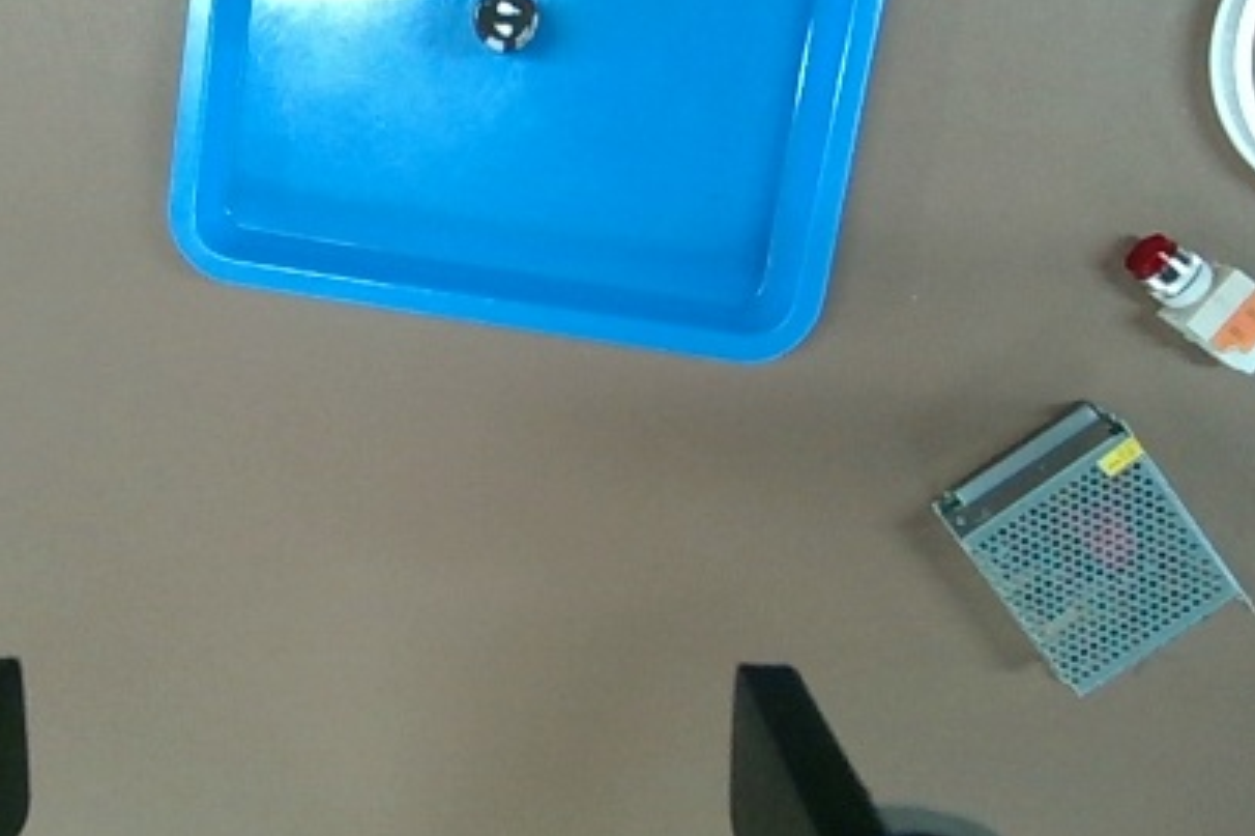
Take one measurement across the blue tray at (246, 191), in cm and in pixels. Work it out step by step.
Actual size ≈ 33.8 cm
Edges: (186, 0), (865, 102)
Size in the image = √((865 − 186)² + (102 − 0)²) = 687 px
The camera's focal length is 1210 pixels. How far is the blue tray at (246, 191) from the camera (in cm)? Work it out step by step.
Depth = focal length × actual size / size in the image = 1210 × 33.8 / 687 = 59.5 cm
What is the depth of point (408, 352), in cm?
64.4
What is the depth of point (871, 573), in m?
0.65
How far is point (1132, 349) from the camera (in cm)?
62.5
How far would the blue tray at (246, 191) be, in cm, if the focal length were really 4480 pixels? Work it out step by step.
Depth = focal length × actual size / size in the image = 4480 × 33.8 / 687 = 220.4 cm
